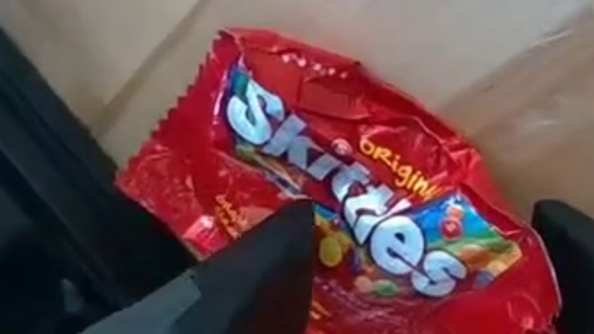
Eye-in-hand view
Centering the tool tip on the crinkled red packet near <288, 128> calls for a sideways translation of 1.0 inches left.
